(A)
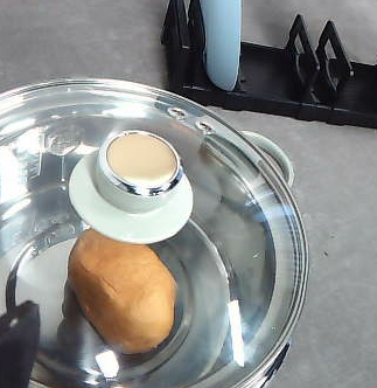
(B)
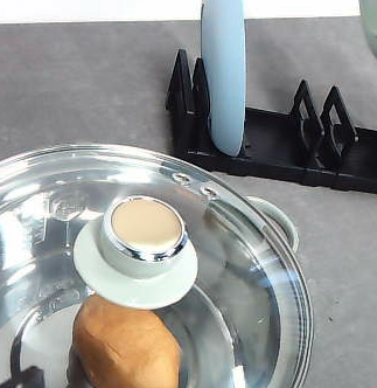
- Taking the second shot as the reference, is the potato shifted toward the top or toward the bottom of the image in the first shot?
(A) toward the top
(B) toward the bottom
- A
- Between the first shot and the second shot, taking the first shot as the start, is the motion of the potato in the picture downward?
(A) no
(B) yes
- B
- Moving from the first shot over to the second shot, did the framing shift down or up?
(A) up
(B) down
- A
